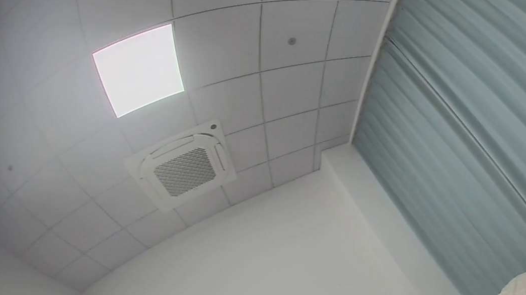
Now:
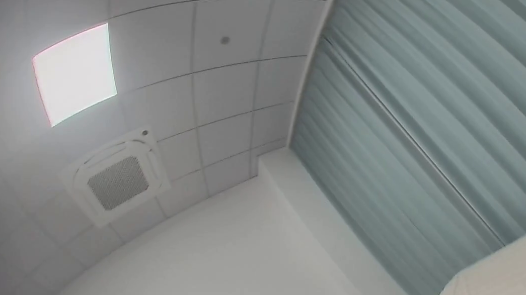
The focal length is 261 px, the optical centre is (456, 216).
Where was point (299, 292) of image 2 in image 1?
[355, 283]
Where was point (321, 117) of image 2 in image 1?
[385, 117]
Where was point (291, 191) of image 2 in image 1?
[353, 186]
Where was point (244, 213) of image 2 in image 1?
[306, 204]
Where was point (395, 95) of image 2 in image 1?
[460, 98]
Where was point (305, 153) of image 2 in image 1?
[367, 150]
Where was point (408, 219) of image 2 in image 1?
[467, 219]
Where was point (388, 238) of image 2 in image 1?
[446, 236]
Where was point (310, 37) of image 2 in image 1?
[375, 39]
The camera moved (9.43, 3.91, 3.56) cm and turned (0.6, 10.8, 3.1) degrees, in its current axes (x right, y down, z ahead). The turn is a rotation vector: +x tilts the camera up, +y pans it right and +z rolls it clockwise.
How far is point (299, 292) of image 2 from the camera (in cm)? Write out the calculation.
Same point in image 1: (355, 283)
Lens distortion: too large to triangulate
Depth by eye: about 271.0 cm
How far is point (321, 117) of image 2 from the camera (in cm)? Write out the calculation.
Same point in image 1: (385, 117)
Lens distortion: too large to triangulate
Depth by eye: about 249.1 cm
